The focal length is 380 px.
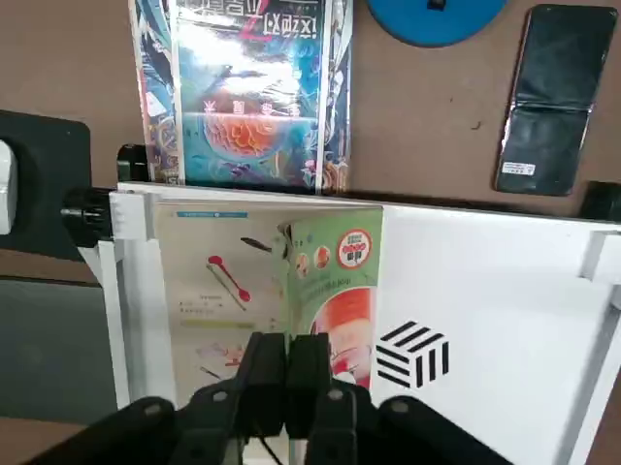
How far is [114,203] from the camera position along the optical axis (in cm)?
28.5

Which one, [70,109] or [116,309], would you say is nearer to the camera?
[116,309]

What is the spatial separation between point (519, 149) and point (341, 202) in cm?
20.7

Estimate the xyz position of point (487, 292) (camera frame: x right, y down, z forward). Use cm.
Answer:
(13.7, 4.4, 29.5)

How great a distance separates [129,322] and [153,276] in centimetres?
5.4

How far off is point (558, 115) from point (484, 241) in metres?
0.17

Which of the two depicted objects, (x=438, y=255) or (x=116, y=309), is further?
(x=116, y=309)

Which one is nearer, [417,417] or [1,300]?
[417,417]

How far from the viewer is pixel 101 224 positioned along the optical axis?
28.6 cm

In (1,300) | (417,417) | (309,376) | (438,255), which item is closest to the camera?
(417,417)

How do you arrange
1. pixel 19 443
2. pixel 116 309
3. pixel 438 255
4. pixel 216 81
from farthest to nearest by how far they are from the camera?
pixel 19 443 > pixel 216 81 > pixel 116 309 > pixel 438 255

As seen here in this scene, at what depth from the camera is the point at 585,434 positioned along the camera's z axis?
0.31 metres

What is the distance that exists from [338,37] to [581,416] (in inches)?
15.50

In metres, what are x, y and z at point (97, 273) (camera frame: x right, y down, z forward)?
(-0.184, 0.032, 0.317)

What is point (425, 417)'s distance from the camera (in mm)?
93

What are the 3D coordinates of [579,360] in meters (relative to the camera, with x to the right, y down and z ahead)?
(0.219, 0.102, 0.305)

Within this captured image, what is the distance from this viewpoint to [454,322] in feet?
1.00

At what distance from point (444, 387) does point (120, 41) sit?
45.1cm

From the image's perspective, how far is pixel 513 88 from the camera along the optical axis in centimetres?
35.1

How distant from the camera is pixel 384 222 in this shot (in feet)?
0.93

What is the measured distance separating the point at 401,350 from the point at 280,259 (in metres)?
0.13

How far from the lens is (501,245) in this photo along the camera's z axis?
283 mm

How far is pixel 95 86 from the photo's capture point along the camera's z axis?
1.272 ft
